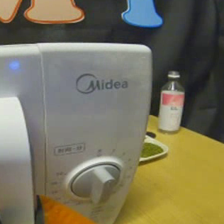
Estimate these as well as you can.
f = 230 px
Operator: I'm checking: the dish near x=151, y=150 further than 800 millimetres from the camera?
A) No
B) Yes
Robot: A)
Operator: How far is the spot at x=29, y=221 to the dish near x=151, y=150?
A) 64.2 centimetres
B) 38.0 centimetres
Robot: B)
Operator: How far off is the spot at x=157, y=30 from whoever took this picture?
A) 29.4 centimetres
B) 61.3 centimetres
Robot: B)
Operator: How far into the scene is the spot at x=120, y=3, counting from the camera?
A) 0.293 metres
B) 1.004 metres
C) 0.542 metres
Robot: C)
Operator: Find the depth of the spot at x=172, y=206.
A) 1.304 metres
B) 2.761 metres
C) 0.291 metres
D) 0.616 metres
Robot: C)
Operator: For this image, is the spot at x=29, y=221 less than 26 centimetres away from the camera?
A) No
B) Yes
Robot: B)
